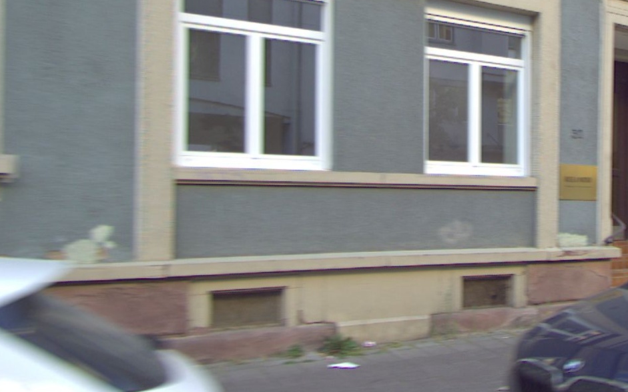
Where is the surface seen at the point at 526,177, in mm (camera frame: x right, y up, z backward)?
(2375, 207, -7106)

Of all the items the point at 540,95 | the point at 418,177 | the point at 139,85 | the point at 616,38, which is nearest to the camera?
the point at 139,85

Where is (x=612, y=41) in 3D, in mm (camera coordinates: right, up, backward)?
(4069, 2058, -8421)

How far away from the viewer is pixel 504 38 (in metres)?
7.71

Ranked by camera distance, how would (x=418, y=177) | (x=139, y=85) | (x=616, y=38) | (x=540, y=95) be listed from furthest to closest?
1. (x=616, y=38)
2. (x=540, y=95)
3. (x=418, y=177)
4. (x=139, y=85)

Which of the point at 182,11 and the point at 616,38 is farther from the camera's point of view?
the point at 616,38

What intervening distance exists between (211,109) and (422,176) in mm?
5546

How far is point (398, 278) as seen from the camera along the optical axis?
6.57 m

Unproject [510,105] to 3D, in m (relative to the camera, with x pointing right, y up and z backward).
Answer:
(2.35, 1.06, -7.61)

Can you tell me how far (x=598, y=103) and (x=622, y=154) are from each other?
1859 mm

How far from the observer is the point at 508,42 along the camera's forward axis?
7.62 m

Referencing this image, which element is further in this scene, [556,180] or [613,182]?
[613,182]

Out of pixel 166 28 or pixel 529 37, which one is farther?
pixel 529 37

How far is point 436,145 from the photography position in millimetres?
11168

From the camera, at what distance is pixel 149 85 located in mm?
5827

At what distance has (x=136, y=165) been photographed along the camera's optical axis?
19.1ft

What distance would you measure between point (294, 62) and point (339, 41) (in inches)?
214

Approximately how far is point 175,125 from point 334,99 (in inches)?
57.3

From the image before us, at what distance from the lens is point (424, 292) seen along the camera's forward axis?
665cm

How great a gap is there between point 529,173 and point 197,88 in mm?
6109

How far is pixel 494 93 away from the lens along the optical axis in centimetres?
947

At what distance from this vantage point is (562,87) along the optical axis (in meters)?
7.23

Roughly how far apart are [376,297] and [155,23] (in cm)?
310
